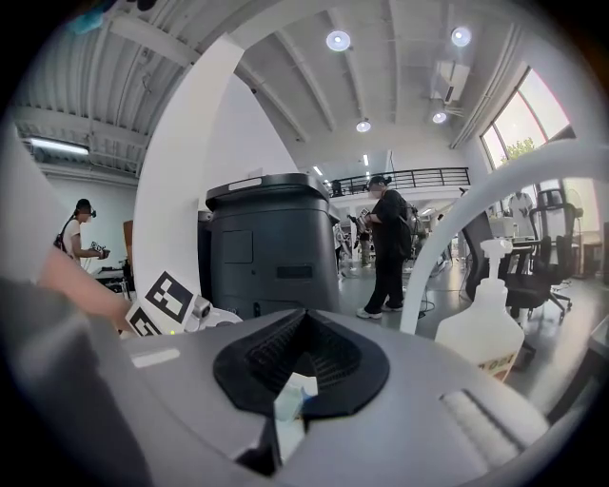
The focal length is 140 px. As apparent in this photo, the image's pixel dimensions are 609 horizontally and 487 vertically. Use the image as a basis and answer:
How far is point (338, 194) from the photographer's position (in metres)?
6.073

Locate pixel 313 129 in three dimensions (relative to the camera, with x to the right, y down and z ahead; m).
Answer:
(0.272, -4.636, 5.191)

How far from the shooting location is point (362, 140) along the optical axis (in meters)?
4.807

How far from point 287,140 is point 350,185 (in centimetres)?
334.7

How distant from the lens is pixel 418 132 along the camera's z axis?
374.5cm

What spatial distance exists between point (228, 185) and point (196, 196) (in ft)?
0.620

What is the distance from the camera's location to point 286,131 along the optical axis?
516.6 cm

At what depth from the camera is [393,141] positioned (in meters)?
4.382

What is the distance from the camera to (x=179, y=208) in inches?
16.98

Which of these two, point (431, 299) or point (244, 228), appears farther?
point (431, 299)

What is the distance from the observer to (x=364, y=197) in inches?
213.20

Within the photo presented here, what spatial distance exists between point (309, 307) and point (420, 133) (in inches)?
263.71

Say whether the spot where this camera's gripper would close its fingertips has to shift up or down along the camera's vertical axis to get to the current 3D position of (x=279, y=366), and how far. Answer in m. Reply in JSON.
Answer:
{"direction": "down", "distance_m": 0.029}

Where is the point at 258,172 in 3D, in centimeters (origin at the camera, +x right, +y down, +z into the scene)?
(-69.7, -95.7, 188.4)

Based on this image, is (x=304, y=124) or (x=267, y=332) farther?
(x=304, y=124)

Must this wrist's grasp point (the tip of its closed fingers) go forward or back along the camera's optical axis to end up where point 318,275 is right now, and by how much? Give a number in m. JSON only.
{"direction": "forward", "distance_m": 0.365}

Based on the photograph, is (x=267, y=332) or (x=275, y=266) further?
(x=275, y=266)

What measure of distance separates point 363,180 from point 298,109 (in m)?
3.843

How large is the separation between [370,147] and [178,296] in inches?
256.93

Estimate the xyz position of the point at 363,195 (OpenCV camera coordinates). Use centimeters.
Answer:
(225.3, -177.6, 543.0)

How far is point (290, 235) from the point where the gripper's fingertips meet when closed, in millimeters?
381

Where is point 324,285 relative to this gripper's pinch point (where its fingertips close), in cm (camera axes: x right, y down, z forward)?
(6.5, 10.6, 36.8)

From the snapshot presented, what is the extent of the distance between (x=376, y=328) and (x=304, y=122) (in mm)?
6810

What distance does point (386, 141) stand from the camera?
14.704ft

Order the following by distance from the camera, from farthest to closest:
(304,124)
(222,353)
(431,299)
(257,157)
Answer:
(304,124) > (257,157) > (431,299) > (222,353)

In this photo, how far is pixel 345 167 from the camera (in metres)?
5.769

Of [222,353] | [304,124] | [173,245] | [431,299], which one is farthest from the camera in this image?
[304,124]
